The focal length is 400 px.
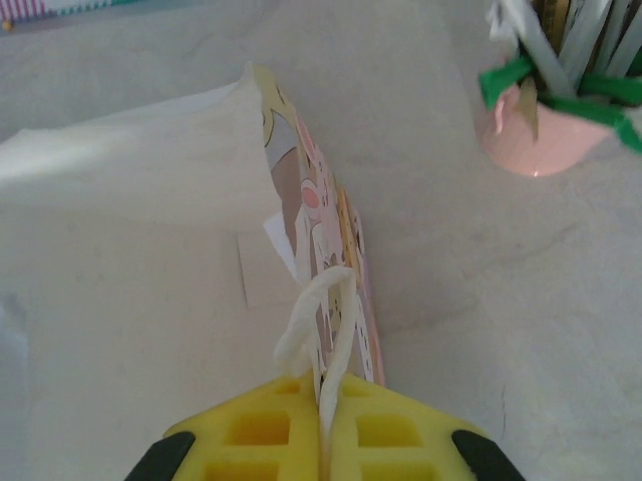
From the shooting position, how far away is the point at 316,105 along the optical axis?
377mm

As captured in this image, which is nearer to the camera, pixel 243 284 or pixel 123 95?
pixel 243 284

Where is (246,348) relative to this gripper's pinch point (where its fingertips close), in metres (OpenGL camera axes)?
(-0.062, -0.056, -0.245)

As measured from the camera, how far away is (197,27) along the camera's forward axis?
16.63 inches

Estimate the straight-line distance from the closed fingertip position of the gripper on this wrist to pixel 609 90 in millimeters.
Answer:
230

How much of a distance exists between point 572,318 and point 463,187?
13.2cm

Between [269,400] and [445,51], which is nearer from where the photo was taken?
[269,400]

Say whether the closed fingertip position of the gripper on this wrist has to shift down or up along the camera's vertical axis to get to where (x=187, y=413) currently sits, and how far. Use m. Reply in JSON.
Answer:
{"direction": "down", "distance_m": 0.108}

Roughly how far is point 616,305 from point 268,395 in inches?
12.75

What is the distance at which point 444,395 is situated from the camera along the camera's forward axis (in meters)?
0.32

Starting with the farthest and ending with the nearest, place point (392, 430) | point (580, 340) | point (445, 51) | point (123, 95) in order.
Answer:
point (123, 95) → point (445, 51) → point (580, 340) → point (392, 430)

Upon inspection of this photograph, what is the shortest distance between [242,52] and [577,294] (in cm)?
37.9

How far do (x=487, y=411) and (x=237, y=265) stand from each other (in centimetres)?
23.8

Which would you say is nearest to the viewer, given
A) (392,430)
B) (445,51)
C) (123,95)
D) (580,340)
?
(392,430)

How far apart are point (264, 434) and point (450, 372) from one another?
0.933 feet

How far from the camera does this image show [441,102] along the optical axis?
347 mm

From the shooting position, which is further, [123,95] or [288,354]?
[123,95]

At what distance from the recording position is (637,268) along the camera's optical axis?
295 mm

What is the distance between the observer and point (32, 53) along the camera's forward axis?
480mm

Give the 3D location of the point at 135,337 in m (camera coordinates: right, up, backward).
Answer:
(-0.156, -0.082, -0.339)

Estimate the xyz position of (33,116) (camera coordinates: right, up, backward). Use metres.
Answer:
(-0.338, 0.150, -0.467)

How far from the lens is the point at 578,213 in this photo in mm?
310

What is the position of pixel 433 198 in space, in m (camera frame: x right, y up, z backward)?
(0.101, 0.037, -0.339)

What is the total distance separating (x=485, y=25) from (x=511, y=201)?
161 mm

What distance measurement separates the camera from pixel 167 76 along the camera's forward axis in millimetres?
424

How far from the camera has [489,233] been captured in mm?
324

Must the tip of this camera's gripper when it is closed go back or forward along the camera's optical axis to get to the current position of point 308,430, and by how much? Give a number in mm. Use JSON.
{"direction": "back", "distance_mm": 28}
